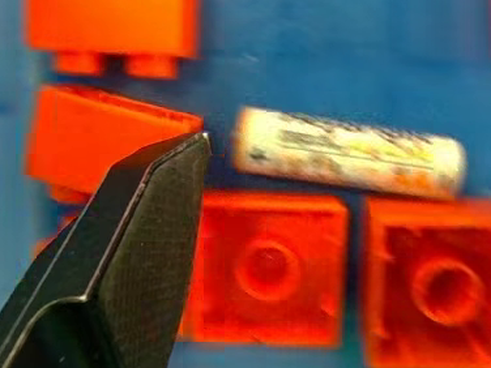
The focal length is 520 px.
1. Give an estimate of the overall length of the battery. (Unit: cm)
Approximately 6 cm
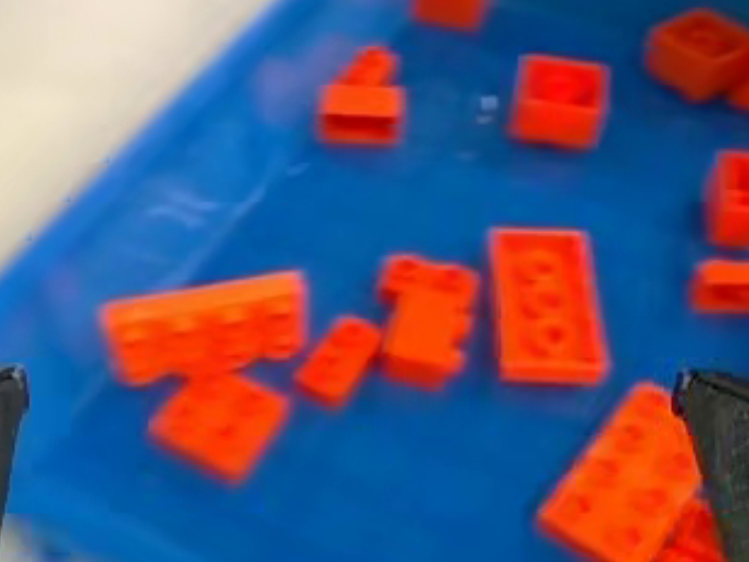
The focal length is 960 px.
2. Give an estimate of the overall length of the orange brick at <212, 329>. (Unit: cm)
Approximately 6 cm
